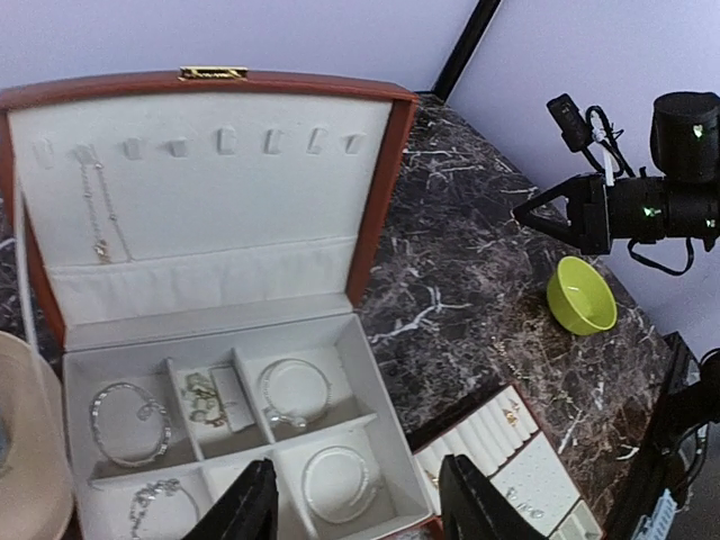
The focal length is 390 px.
The spot at pixel (374, 134) or the spot at pixel (216, 107), farther from camera? Return JSON. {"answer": "spot at pixel (374, 134)"}
The spot at pixel (514, 330) or the spot at pixel (234, 176), farther from camera? Return JSON. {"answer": "spot at pixel (514, 330)"}
The spot at pixel (95, 221) or the spot at pixel (239, 518), farther from camera? Return JSON. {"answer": "spot at pixel (95, 221)"}
Depth reading at the spot at pixel (493, 176), in centimetres? No need to be exact. Return JSON. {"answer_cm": 62}
